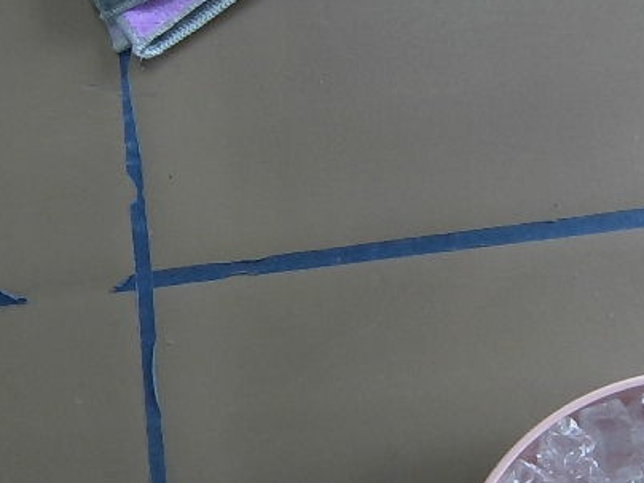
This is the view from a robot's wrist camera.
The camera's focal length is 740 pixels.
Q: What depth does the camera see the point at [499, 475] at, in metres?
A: 0.289 meters.
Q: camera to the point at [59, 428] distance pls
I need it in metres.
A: 0.439 meters.
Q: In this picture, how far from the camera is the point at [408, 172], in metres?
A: 0.403 meters.
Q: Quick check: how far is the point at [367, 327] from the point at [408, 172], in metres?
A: 0.088 meters.
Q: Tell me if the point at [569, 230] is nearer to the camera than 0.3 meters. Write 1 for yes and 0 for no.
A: 0
